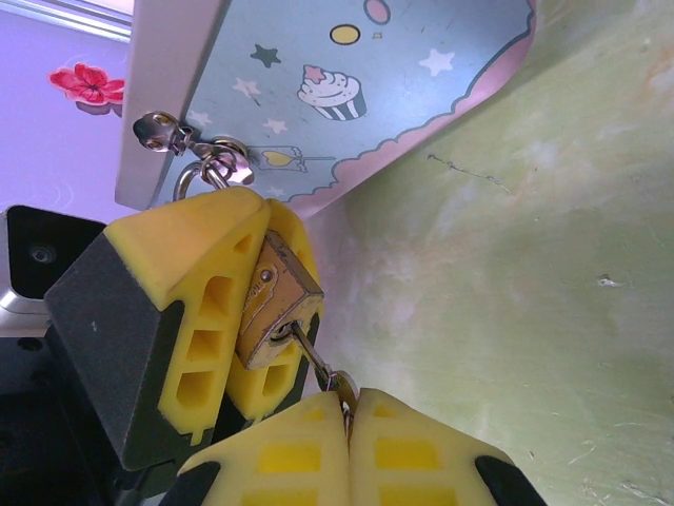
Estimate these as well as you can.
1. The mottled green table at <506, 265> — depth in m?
0.126 m.
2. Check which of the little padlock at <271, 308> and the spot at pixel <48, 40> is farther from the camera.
The spot at pixel <48, 40>.
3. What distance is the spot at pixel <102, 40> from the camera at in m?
0.696 m.
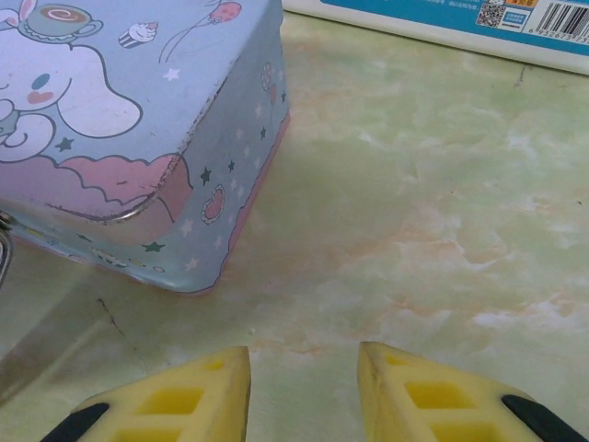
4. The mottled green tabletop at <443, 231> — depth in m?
0.170 m.
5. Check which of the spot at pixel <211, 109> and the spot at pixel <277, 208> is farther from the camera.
The spot at pixel <277, 208>.
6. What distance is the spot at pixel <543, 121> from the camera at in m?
0.198 m.
